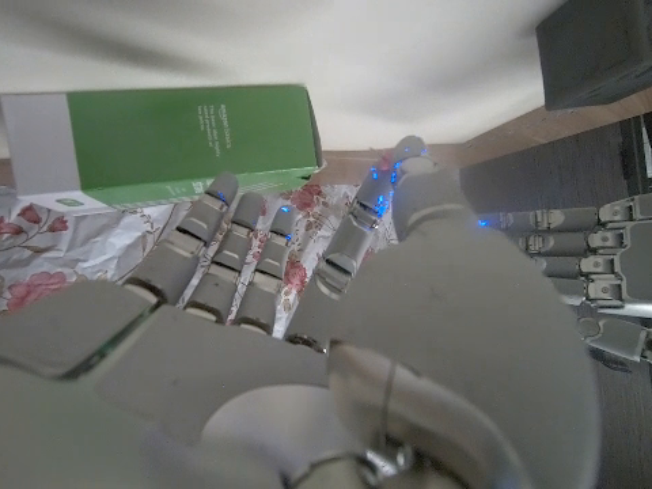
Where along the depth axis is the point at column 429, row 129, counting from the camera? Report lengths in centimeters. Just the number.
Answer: 40.5
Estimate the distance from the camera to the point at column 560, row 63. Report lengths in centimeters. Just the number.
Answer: 21.9
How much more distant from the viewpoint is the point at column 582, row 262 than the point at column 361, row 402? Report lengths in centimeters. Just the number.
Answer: 21.0
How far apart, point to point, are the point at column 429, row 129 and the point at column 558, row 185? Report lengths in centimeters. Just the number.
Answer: 157.2
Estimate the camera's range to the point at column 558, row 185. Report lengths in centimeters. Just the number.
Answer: 161.5
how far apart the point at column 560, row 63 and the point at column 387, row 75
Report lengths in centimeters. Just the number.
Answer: 10.9
